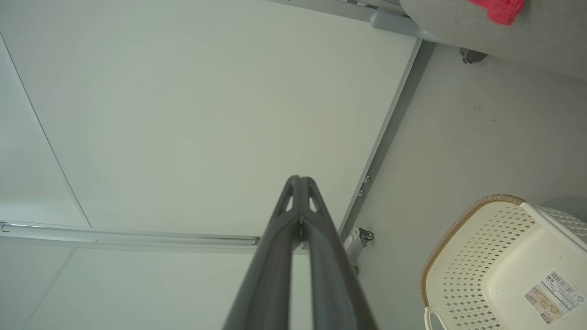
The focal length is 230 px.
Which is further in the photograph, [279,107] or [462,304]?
[279,107]

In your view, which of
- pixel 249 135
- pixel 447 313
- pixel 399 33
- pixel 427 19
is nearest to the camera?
pixel 427 19

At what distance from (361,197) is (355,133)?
1.266 feet

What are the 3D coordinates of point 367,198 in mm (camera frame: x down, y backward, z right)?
(157, -1026, 338)

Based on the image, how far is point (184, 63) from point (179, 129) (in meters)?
0.225

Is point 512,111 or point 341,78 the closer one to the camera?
point 512,111

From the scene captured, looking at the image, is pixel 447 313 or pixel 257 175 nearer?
pixel 447 313

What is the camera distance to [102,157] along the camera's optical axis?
0.804 meters

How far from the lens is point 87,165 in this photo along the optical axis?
82.0 centimetres

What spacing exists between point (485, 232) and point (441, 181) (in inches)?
9.87

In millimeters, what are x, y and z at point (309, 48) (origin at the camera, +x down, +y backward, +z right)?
(-338, -656, 49)

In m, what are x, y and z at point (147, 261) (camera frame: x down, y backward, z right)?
(0.403, -0.908, -0.597)

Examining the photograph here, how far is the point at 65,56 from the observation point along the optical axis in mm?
611

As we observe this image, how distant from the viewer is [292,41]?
643 millimetres

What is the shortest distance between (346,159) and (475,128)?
0.428 metres

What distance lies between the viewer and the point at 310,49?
659 millimetres

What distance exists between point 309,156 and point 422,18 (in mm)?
589

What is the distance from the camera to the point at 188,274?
2.906 feet

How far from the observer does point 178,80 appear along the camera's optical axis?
679 millimetres

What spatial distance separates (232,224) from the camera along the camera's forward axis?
104.9 centimetres

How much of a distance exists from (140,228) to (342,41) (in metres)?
1.132

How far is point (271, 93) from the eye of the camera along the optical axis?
2.370 ft

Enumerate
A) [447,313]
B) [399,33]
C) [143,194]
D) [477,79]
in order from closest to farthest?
1. [447,313]
2. [477,79]
3. [399,33]
4. [143,194]
